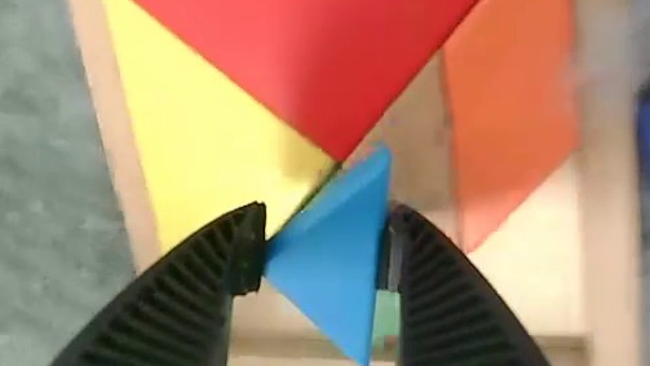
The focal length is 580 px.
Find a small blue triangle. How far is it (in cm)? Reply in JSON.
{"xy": [325, 258], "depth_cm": 11.9}
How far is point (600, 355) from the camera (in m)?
0.131
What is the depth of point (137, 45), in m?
0.143
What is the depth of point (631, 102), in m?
0.115
